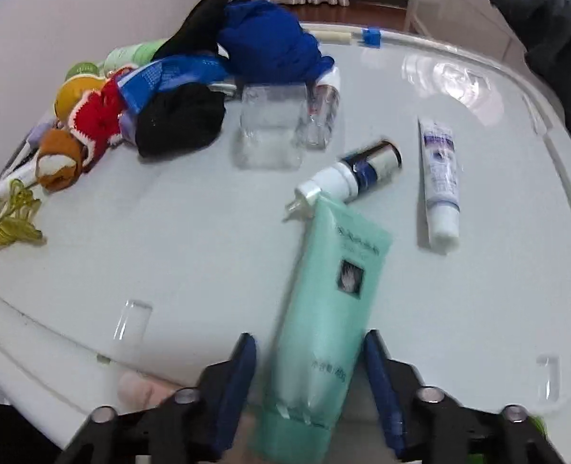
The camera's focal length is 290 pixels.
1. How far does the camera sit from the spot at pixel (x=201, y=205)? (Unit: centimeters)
around 17.3 cm
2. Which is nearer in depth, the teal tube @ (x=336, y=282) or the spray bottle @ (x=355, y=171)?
the teal tube
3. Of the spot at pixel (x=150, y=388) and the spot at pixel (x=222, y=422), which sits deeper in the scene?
the spot at pixel (x=150, y=388)
